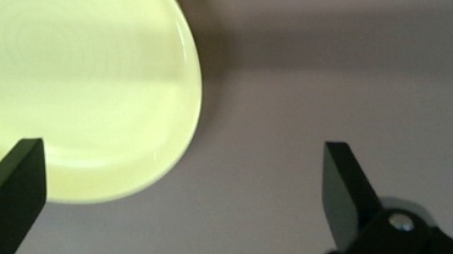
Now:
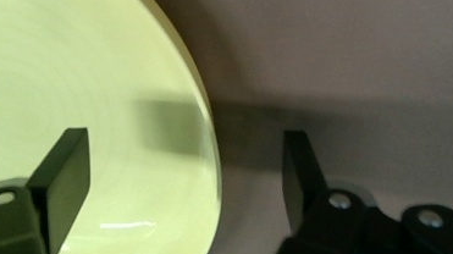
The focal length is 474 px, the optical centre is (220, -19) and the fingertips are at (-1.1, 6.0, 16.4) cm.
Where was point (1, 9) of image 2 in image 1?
out of view
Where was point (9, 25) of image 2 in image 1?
out of view
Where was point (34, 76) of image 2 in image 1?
[57, 23]
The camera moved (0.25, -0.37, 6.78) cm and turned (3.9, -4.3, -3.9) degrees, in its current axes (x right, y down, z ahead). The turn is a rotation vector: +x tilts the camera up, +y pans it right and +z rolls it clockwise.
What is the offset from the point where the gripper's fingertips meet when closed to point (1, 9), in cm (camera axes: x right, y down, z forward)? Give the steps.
Same point in image 1: out of view, so can't triangulate
Depth ≈ 16.9 cm
Right of the camera = (x - centre x) * depth / focal length = (1 - 220) * 16.9 / 474 = -7.8 cm
Down from the camera = (y - centre y) * depth / focal length = (9 - (-19)) * 16.9 / 474 = 1.0 cm
From the fingertips = (right, down, depth) - fingertips = (-7.8, 1.0, 16.9) - (-1.1, 6.0, 16.4) = (-6.7, -5.0, 0.5) cm
Between the fingers? no
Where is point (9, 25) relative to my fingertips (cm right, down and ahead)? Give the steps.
Same point in image 1: out of view, so can't triangulate
Depth ≈ 17.1 cm
Right of the camera = (x - centre x) * depth / focal length = (9 - 220) * 17.1 / 474 = -7.6 cm
Down from the camera = (y - centre y) * depth / focal length = (25 - (-19)) * 17.1 / 474 = 1.6 cm
From the fingertips = (right, down, depth) - fingertips = (-7.6, 1.6, 17.1) - (-1.1, 6.0, 16.4) = (-6.5, -4.4, 0.7) cm
Between the fingers? no
